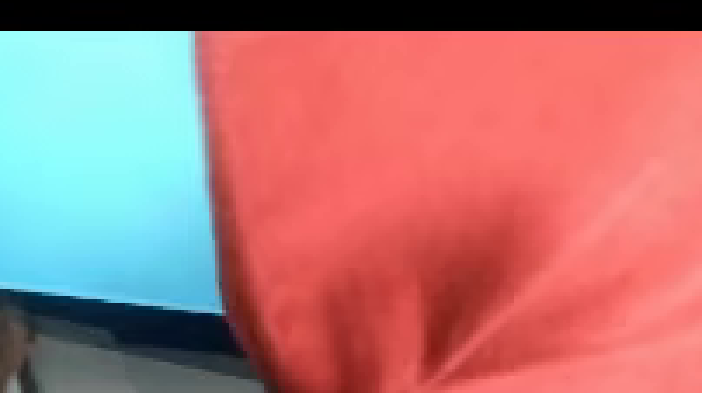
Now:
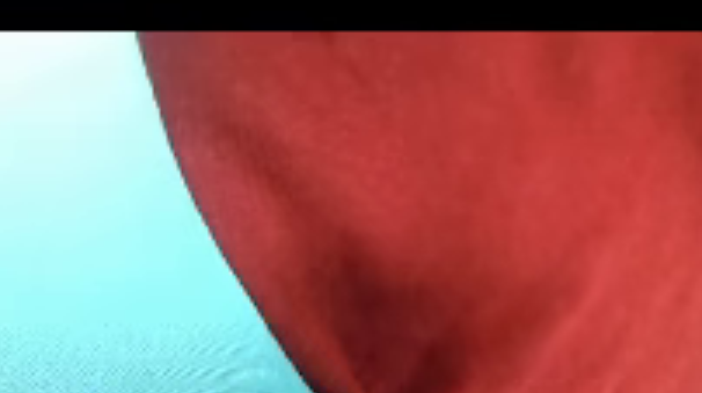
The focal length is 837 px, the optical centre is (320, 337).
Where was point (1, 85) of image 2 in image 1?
out of view
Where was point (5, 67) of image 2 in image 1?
out of view
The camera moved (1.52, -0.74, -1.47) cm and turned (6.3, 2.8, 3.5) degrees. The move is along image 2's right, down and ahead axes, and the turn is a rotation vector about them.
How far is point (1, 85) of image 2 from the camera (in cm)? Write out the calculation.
Same point in image 1: out of view, so can't triangulate
Depth by eye ~ 10.4 cm
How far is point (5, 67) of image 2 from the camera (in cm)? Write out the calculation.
Same point in image 1: out of view, so can't triangulate
Depth by eye ~ 10.3 cm
